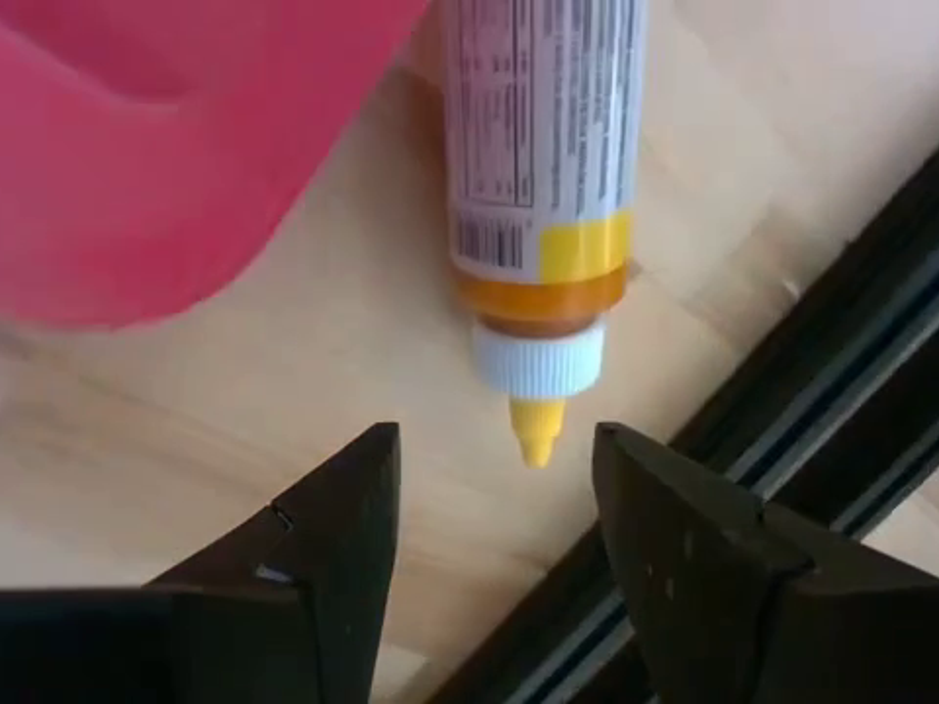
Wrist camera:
The pink tray located at (122, 135) is where the black frame rail located at (846, 352) needs to go. Does it have to move closer to the camera or farther from the camera?
Answer: closer
I need the pink tray located at (122, 135) at the black frame rail located at (846, 352). Do I move it left or right in the picture?
Answer: right
Quick one: down or up in the image to get the gripper clear of the yellow-orange bottle located at (536, 176)?
Answer: down
Moving the pink tray located at (122, 135) toward the yellow-orange bottle located at (536, 176): is that a move to the left or to the right in this view?
Answer: right
To reach the black frame rail located at (846, 352) in this image, which way should the yellow-orange bottle located at (536, 176) go vertically?
Answer: down
Toward the black frame rail located at (846, 352), does the pink tray located at (122, 135) need to move up or down in the image?
Answer: down
Would a 1.4 inches advance of the gripper push its fingertips past the spot where they're even with the yellow-orange bottle located at (536, 176)?
Answer: yep
